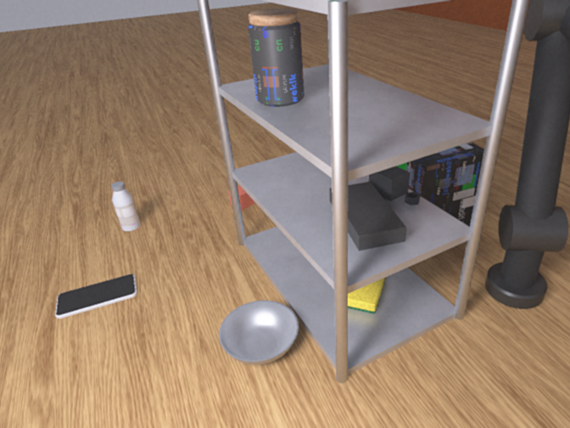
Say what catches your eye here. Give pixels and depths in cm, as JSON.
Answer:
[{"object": "jar", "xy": [276, 56], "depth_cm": 69.0}, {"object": "phone", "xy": [95, 295], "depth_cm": 95.4}, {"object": "box", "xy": [371, 218], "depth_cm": 71.7}, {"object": "bottle", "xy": [125, 207], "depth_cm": 113.7}]

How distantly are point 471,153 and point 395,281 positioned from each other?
33.8cm

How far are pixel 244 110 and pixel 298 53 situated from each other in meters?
0.137

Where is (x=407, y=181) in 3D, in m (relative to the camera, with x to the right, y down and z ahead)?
(0.237, -0.063, 0.817)

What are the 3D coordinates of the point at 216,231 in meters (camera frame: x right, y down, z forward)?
(-0.177, 0.046, 1.139)

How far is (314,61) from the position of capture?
257.4 cm

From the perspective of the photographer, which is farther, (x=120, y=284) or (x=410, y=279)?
(x=120, y=284)

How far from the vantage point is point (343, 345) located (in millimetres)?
673

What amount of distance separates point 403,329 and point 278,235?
1.326 ft

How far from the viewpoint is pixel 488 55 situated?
2.439m

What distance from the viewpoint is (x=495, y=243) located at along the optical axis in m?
1.001

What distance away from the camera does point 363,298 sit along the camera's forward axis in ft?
2.732

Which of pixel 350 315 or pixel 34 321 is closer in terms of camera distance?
pixel 350 315

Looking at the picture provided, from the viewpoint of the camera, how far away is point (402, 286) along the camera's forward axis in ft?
2.908

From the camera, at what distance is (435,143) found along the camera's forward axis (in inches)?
22.53

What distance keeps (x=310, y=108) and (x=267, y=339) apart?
43.1cm

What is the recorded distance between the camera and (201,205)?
125.9cm
